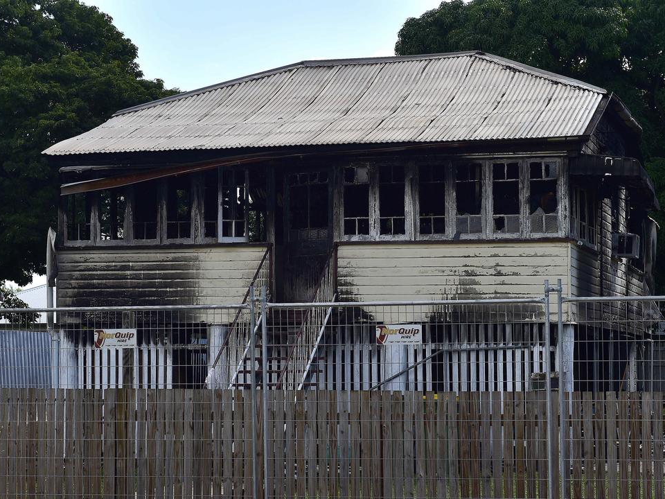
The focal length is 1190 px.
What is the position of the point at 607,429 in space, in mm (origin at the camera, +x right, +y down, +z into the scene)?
(2423, 1587, 10625)

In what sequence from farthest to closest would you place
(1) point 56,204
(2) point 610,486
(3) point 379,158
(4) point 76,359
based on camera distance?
(1) point 56,204 > (3) point 379,158 > (4) point 76,359 > (2) point 610,486

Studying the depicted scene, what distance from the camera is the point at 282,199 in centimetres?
2134

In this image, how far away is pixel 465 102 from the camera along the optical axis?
71.1 ft

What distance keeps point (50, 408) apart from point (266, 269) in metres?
9.12

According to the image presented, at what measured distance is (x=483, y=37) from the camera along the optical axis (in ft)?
113

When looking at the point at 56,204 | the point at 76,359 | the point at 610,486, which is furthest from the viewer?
the point at 56,204

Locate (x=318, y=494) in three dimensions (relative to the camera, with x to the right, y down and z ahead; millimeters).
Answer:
(-125, 2254, 10994)

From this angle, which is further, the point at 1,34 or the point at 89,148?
the point at 1,34

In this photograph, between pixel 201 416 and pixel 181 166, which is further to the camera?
pixel 181 166

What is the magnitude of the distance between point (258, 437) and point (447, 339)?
9671 millimetres

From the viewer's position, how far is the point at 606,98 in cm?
2125

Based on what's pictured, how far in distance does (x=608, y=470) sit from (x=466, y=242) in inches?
358

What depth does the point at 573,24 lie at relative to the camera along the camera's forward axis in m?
32.9

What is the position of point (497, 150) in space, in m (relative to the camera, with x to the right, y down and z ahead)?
(2.67, -1.61, 19.43)

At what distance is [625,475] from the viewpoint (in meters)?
10.6

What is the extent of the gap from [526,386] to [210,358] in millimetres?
8466

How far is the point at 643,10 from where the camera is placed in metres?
34.1

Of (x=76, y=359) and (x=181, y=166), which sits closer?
(x=76, y=359)

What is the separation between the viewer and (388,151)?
19588 millimetres

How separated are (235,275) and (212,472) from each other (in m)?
9.33

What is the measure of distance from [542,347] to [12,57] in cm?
2226

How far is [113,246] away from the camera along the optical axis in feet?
68.6
